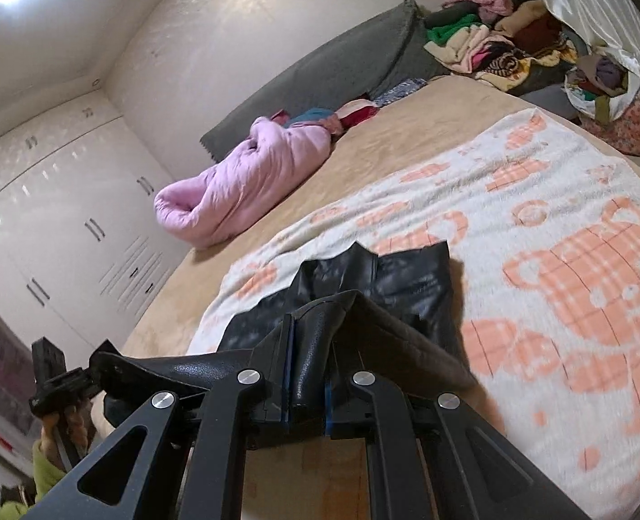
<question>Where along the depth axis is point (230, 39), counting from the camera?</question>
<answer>About 5.8 ft.</answer>
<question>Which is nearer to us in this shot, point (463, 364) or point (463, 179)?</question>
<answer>Point (463, 364).</answer>
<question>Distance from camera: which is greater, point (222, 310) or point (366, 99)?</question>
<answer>Point (366, 99).</answer>
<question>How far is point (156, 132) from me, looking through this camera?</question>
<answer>About 8.0 ft.</answer>
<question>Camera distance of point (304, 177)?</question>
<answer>About 4.1 ft.</answer>
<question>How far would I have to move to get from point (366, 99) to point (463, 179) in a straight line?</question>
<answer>About 5.2 ft.</answer>
